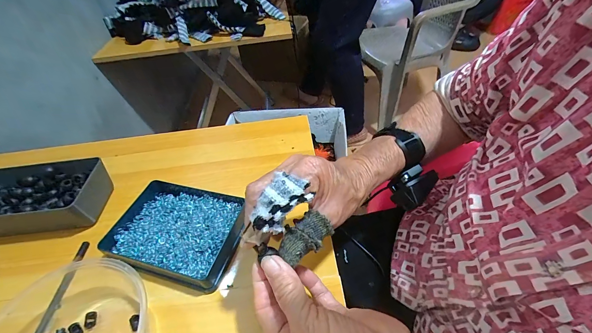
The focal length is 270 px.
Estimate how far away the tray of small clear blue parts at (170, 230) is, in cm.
33.2
